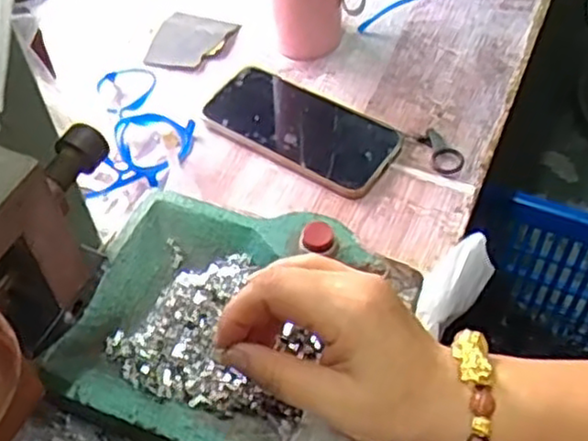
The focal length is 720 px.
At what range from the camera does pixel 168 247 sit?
1.498 ft

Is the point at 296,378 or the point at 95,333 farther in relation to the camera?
the point at 95,333

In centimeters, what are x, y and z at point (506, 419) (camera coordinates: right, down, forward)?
(10.2, 9.6, 35.3)

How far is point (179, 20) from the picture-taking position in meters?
0.682

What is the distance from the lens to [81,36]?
2.470ft

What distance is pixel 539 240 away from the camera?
3.375 ft

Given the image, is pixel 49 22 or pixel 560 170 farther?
pixel 560 170

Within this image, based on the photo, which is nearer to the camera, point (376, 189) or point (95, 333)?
point (95, 333)

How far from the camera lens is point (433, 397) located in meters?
0.345

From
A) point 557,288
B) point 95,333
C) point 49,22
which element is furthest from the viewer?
point 557,288

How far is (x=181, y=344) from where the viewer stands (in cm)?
41.3

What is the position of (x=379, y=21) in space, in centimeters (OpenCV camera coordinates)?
(8.1, -18.9, 68.1)

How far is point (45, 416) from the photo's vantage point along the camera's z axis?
0.401 metres

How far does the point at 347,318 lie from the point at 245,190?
25.5cm

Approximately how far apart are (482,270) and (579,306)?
0.627 metres

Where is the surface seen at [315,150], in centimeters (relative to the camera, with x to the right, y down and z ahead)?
(1.7, -5.7, 57.8)

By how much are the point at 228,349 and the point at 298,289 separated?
0.049 meters

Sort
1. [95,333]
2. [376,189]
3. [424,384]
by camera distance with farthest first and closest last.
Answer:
[376,189], [95,333], [424,384]

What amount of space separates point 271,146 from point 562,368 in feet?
0.956

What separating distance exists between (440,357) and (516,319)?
0.815 m

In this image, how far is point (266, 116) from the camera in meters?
0.605

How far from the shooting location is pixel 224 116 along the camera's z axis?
60.0 centimetres

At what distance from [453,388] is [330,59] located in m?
0.392
